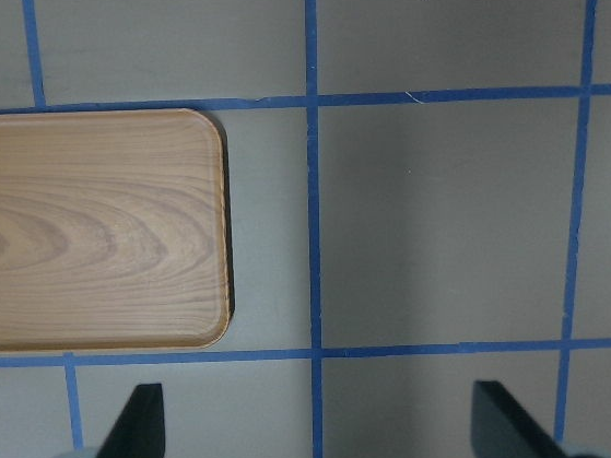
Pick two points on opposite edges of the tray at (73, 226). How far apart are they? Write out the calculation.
Actual size ≈ 22.5 cm
Edges: (72, 113), (77, 348)
Size in the image = √((77 − 72)² + (348 − 113)²) = 235 px
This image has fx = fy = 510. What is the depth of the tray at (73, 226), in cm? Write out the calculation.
Distance = focal length × actual size ÷ size in the image = 510 × 22.5 ÷ 235 = 48.8 cm
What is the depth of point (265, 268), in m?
0.48
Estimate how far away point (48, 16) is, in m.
0.44
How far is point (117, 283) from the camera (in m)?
0.48
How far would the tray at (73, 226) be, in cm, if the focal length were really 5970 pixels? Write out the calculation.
Distance = focal length × actual size ÷ size in the image = 5970 × 22.5 ÷ 235 = 571.6 cm
